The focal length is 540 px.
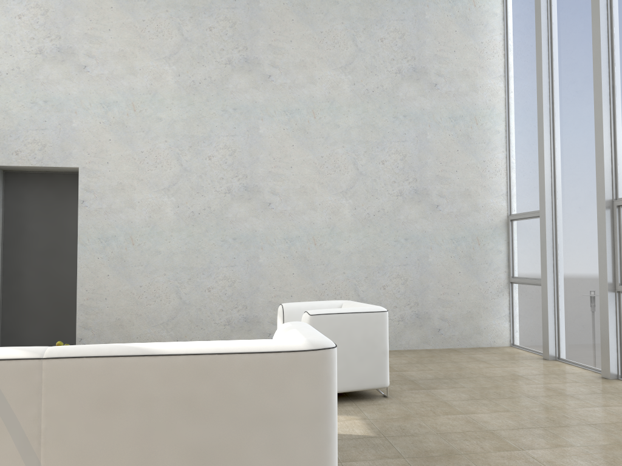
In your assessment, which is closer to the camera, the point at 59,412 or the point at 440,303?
the point at 59,412

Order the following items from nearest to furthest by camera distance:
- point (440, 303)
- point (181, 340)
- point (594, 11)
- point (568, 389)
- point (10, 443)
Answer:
point (10, 443) < point (568, 389) < point (594, 11) < point (181, 340) < point (440, 303)

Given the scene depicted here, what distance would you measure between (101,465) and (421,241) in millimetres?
4841

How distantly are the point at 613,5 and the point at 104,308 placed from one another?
5895mm

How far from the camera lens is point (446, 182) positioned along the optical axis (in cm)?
659

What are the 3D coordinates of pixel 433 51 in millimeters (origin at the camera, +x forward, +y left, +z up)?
(6641, -1509, 2235)

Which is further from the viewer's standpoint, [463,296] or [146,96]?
[463,296]

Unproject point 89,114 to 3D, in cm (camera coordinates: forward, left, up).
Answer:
(595, 244, 131)

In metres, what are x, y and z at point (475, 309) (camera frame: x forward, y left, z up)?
(6.58, -2.01, -0.94)

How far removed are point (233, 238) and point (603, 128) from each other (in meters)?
3.90

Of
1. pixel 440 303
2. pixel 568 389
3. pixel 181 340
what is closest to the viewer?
pixel 568 389

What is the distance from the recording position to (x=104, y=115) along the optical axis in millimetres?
5974

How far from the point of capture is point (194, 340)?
6.02m

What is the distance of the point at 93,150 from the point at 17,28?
5.08ft

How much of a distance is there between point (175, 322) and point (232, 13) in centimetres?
361

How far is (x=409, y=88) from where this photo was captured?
21.5 feet

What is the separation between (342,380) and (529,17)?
487 cm

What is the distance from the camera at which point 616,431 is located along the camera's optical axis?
3.40 m

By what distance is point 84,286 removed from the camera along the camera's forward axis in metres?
5.86

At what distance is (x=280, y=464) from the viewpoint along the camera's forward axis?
7.96ft

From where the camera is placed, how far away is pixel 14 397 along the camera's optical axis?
89.3 inches

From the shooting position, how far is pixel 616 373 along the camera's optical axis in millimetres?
4830

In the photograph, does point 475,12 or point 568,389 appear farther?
point 475,12
